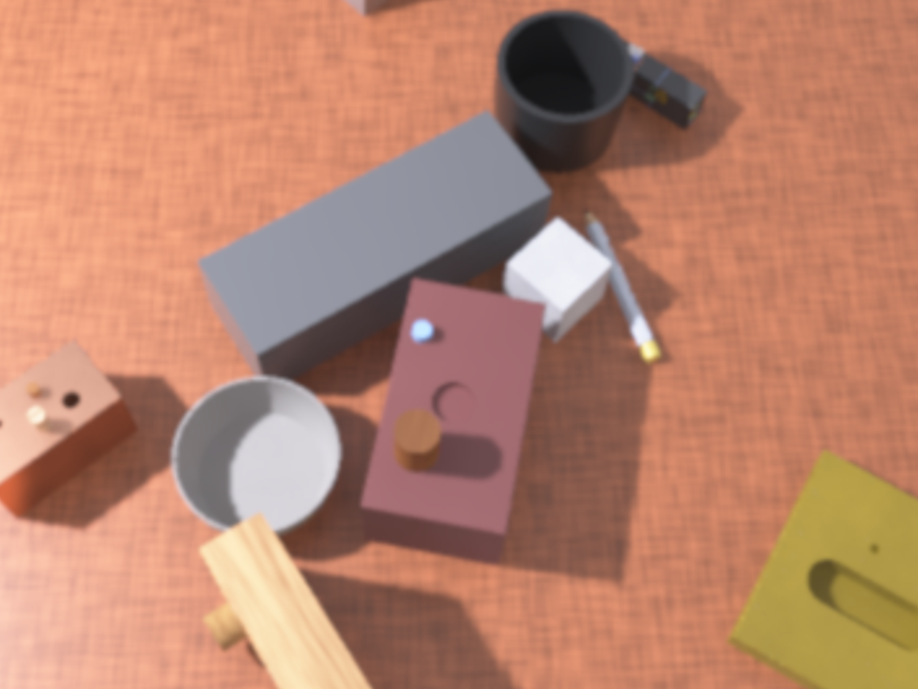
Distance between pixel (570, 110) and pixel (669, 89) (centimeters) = 5.9 centimetres
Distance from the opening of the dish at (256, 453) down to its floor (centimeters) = 2.8 centimetres
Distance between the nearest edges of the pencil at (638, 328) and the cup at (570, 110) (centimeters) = 2.8 centimetres
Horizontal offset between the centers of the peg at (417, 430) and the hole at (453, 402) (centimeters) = 3.0 centimetres
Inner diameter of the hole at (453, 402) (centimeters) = 2.1 centimetres
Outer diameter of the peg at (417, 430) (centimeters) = 2.1 centimetres
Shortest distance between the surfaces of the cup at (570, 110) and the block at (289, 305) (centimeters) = 1.3 centimetres
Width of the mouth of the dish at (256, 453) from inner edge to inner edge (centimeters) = 7.9 centimetres
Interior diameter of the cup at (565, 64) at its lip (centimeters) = 6.8 centimetres
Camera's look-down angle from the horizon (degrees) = 66 degrees
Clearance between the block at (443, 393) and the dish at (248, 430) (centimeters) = 1.8 centimetres
